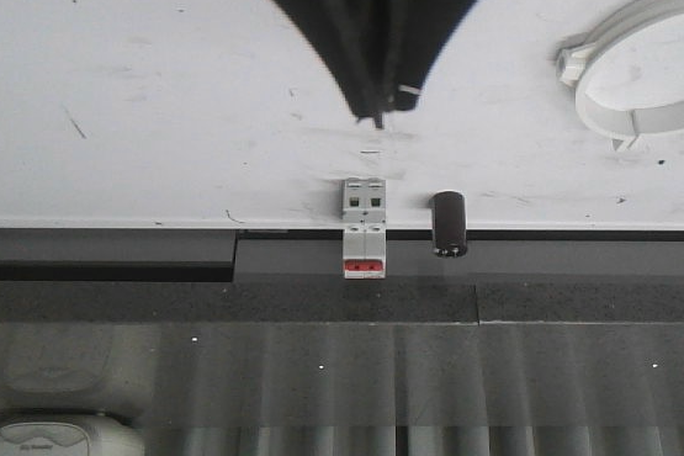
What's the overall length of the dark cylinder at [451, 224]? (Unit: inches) Approximately 2.3 inches
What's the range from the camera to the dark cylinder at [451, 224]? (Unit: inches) Approximately 20.1 inches
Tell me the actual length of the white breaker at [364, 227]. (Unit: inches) Approximately 3.2 inches
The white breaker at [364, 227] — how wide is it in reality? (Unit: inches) Approximately 1.3 inches
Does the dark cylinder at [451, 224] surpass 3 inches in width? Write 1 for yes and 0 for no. 0
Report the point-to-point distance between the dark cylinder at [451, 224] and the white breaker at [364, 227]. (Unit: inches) Approximately 3.0 inches
